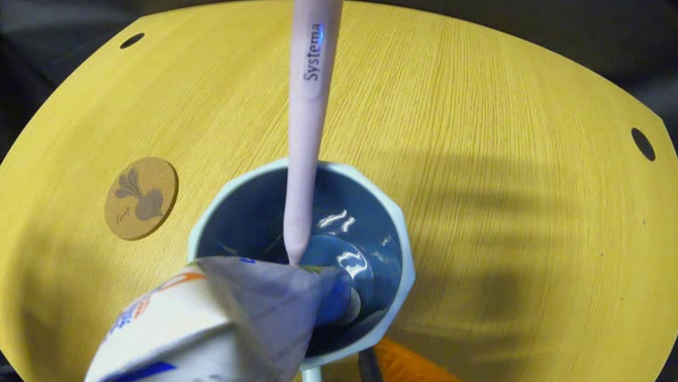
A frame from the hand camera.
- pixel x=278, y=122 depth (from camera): 24 cm.
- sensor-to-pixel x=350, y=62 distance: 27 cm.
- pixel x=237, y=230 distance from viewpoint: 11 cm.
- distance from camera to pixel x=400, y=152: 22 cm.
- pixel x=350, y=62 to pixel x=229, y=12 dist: 27 cm.
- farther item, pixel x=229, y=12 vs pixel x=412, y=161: Pixel x=229, y=12.
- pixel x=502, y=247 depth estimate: 18 cm.
